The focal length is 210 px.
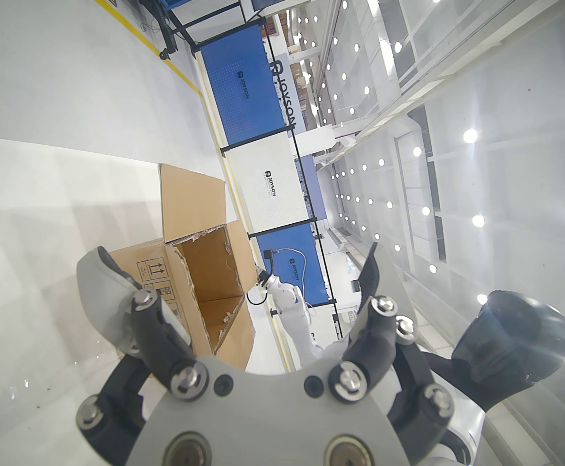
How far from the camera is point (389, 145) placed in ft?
18.33

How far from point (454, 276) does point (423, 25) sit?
16.599ft

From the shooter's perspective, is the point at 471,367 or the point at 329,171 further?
the point at 329,171

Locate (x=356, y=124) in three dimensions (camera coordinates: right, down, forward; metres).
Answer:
(2.354, -3.039, 5.626)

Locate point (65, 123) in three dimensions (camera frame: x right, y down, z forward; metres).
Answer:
(-0.996, -0.550, 0.949)

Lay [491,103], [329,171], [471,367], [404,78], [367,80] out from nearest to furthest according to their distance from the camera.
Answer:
[471,367] < [491,103] < [404,78] < [367,80] < [329,171]

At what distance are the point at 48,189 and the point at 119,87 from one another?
1.58 m

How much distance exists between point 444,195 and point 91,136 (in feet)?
18.93

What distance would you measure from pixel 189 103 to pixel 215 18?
1.20m

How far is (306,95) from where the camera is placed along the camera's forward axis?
22.977ft

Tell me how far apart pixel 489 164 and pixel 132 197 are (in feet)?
16.88

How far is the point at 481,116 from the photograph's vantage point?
335.0 cm

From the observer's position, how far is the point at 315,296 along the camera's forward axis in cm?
359.6

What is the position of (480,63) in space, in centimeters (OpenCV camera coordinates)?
(362.1, -298.4, 318.8)

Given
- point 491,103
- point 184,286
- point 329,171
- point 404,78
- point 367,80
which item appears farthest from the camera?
point 329,171

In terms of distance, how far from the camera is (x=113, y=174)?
1.464ft

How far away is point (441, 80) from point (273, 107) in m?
3.64

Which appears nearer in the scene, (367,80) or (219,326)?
(219,326)

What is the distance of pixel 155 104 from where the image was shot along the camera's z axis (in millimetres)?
1768

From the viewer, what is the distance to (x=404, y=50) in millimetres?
4118

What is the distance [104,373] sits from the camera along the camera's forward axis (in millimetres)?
332

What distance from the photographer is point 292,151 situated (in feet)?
10.44

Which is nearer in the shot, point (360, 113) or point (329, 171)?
point (360, 113)
